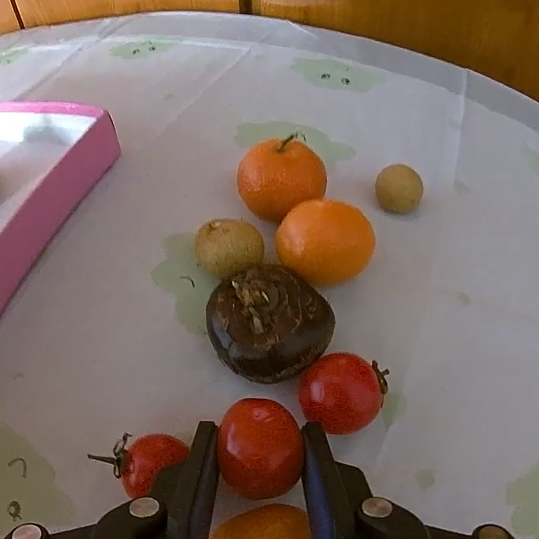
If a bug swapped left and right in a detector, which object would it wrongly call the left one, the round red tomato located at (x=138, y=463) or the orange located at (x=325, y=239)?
the orange
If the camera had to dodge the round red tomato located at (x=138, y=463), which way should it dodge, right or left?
right
